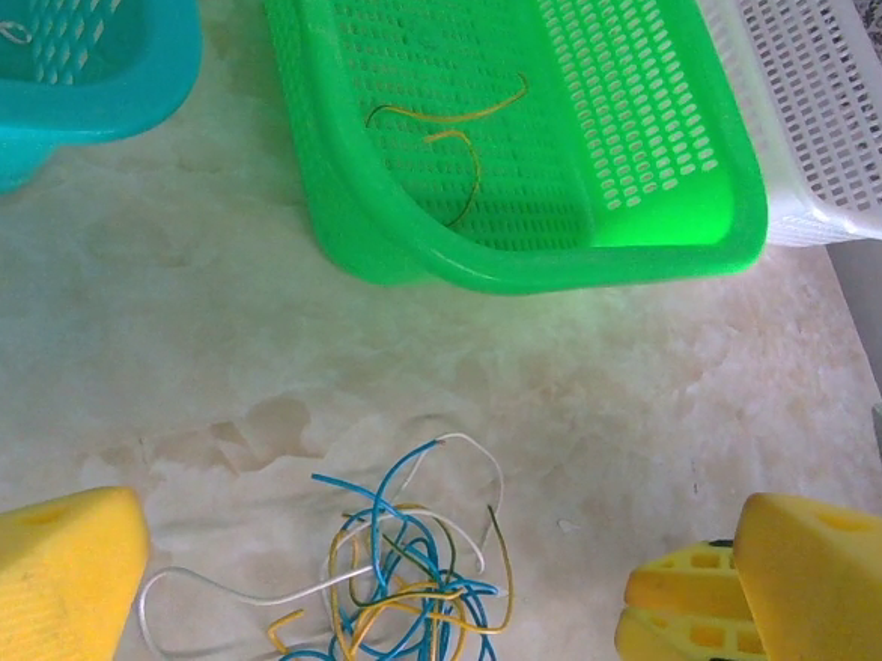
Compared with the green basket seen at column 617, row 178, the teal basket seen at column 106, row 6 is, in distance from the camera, closer.
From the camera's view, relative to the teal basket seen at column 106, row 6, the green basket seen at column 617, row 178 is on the right.
